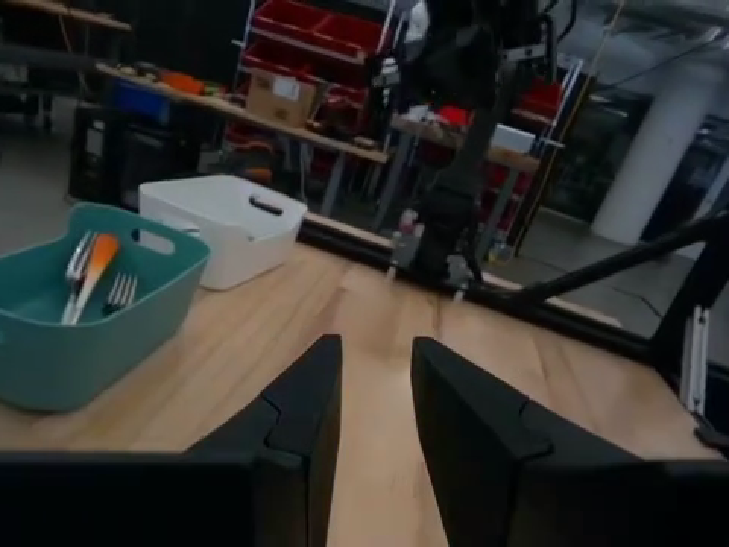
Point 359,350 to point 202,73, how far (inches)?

About 141.8 inches

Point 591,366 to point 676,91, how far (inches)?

About 197.8 inches

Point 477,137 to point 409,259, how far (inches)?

About 8.2 inches

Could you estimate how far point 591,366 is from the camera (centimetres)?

About 68.6 centimetres

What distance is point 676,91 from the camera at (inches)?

About 182.2 inches

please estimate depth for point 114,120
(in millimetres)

About 2914 millimetres

